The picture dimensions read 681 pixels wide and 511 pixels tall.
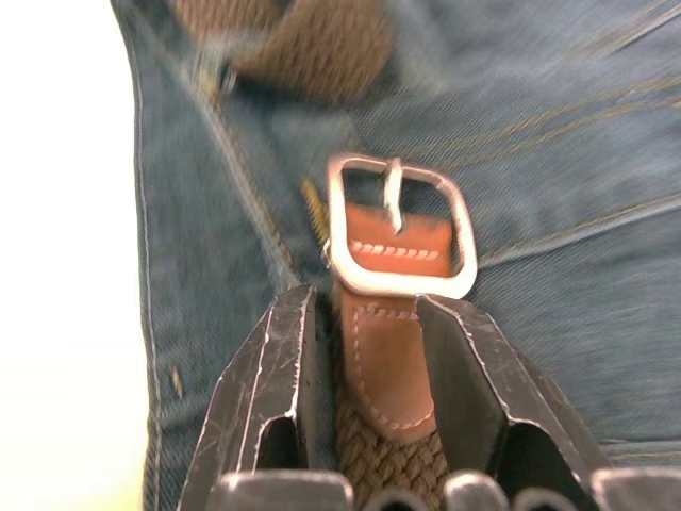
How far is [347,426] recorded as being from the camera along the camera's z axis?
9.4 cm

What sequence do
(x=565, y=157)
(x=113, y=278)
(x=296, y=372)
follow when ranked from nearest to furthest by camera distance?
1. (x=296, y=372)
2. (x=113, y=278)
3. (x=565, y=157)

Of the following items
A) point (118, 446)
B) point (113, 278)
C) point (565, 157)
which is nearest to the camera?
point (118, 446)

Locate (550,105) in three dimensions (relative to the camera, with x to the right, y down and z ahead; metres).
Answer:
(0.080, -0.056, 0.158)

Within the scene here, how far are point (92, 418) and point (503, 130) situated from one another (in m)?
0.155

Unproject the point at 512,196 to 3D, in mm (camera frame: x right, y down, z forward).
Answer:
(57, -19, 139)

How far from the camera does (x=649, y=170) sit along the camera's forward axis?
0.457ft

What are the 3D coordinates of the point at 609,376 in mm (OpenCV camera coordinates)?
(74, 34, 115)

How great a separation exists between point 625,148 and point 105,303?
17.6 centimetres

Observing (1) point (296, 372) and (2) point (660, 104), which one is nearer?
(1) point (296, 372)

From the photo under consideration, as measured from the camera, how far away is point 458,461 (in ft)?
0.240

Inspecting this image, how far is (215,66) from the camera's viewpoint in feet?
0.461

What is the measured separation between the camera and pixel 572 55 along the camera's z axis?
0.567 feet

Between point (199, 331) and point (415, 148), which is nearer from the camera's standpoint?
point (199, 331)

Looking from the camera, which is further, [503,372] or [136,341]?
[136,341]

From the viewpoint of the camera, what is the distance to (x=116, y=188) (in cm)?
13.6

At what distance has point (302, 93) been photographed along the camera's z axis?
0.141m

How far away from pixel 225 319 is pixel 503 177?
10.1cm

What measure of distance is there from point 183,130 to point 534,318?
12.7 cm

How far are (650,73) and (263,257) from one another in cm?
16.7

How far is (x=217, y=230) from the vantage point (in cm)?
12.2

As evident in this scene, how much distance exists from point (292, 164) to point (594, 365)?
0.346 ft

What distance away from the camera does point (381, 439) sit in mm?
93
